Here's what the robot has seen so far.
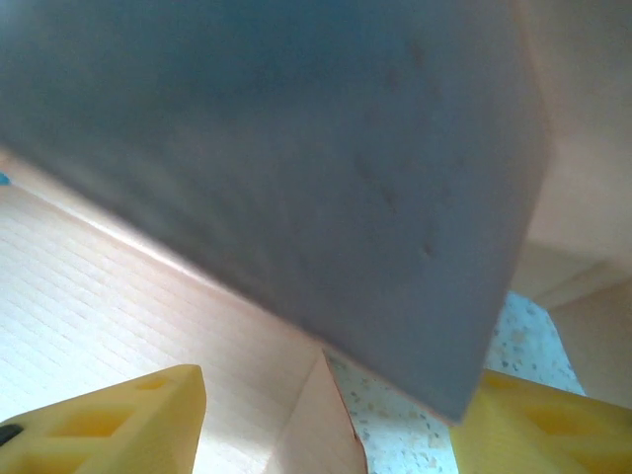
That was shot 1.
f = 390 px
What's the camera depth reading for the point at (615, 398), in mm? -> 100 mm
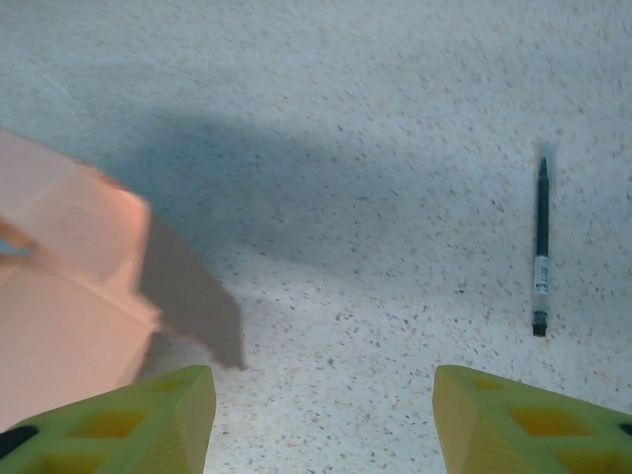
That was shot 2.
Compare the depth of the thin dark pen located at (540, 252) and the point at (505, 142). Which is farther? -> The point at (505, 142)
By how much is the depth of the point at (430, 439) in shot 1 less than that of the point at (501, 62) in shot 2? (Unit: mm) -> 214 mm
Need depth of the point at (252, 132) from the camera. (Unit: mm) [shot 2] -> 364 mm
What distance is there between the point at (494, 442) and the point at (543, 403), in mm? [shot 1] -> 12 mm
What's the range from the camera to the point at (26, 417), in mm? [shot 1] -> 67 mm
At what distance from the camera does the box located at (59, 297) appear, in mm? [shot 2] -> 269 mm
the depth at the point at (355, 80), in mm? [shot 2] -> 361 mm
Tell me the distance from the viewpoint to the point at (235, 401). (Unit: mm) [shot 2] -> 272 mm
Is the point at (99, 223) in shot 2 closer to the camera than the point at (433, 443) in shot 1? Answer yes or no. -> No
